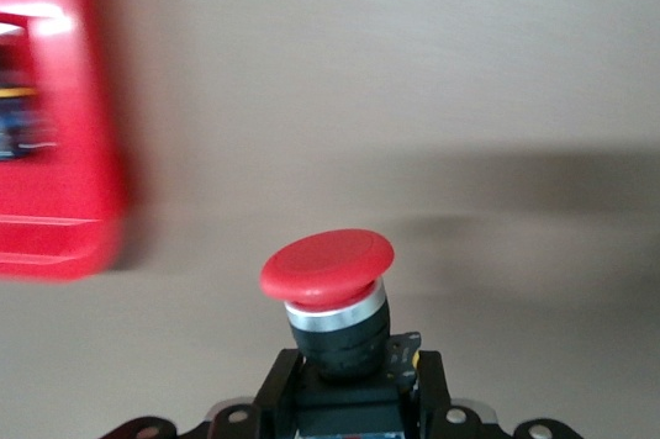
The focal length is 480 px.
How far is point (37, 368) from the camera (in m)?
0.325
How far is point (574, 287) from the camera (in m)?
0.219
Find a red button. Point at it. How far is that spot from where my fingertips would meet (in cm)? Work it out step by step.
Where the fingertips would meet: pixel (358, 377), depth ≈ 16.4 cm
Red button: pixel (328, 268), depth ≈ 13.2 cm
Ahead = object depth - fingertip depth = 13.2 - 16.4 = -3.2 cm
Right of the fingertips ≈ -0.6 cm
Down from the fingertips ≈ -4.3 cm
Straight-line distance = √(ahead² + right² + down²) = √((-3.2)² + (-0.6)² + (-4.3)²) = 5.4 cm
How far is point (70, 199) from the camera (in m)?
0.276
